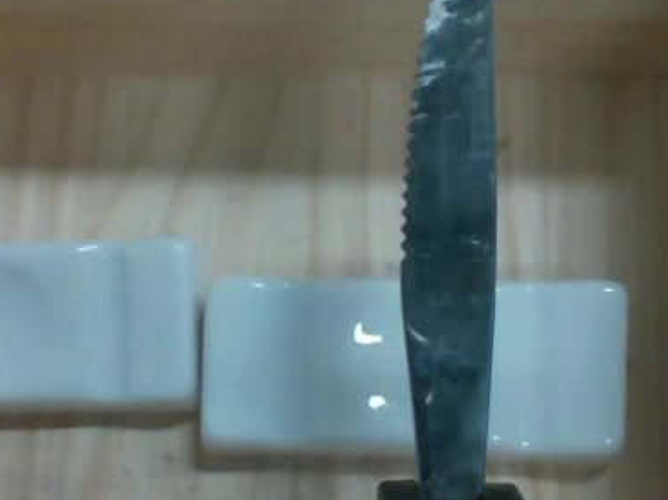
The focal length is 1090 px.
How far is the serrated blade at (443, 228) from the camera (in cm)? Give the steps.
True span ≈ 1.4 cm
Endpoints: (402, 228), (496, 229)
Apparent span = √((496 - 402)² + (229 - 228)²) = 94 px
Distance = focal length · true span / apparent span = 1090 · 1.4 / 94 = 16.2 cm
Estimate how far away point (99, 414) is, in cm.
29.7
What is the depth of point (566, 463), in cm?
27.4
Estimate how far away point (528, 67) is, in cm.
30.6
